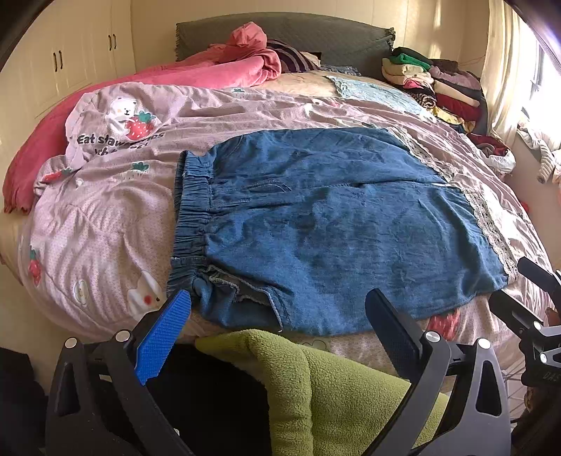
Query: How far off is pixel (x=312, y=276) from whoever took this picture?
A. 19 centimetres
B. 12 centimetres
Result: A
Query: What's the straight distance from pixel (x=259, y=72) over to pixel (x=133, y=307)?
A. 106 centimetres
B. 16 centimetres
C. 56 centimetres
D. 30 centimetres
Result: A
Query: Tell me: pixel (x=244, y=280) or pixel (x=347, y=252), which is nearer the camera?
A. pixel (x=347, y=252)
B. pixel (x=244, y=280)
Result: B
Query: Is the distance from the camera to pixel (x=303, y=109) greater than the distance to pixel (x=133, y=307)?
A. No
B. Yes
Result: B
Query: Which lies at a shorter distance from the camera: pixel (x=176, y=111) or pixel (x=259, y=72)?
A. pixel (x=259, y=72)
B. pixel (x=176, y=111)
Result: B
